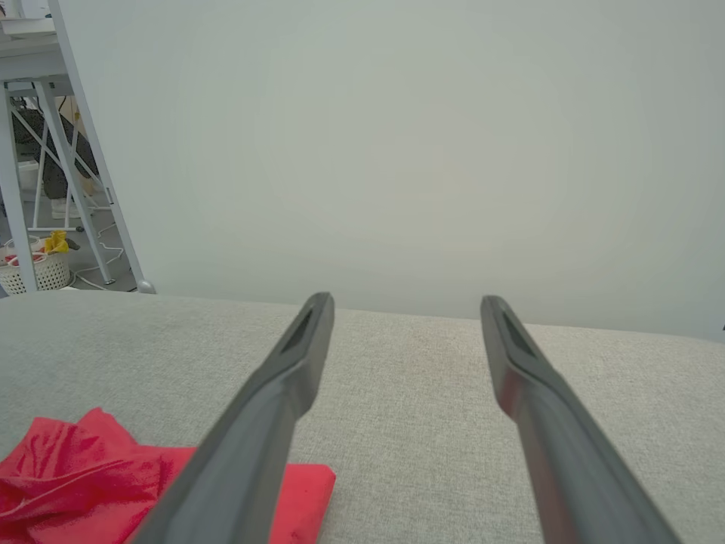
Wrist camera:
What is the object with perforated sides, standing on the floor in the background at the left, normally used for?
Holding and storing items
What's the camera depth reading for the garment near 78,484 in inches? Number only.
8.6
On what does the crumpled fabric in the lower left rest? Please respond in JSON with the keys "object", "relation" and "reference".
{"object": "crumpled fabric", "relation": "on", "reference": "grey speckled surface"}
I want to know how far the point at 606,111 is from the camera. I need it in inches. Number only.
18.0
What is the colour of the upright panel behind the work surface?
The upright panel is white.
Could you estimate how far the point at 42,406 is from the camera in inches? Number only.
13.5
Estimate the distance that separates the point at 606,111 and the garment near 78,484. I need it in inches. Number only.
24.9
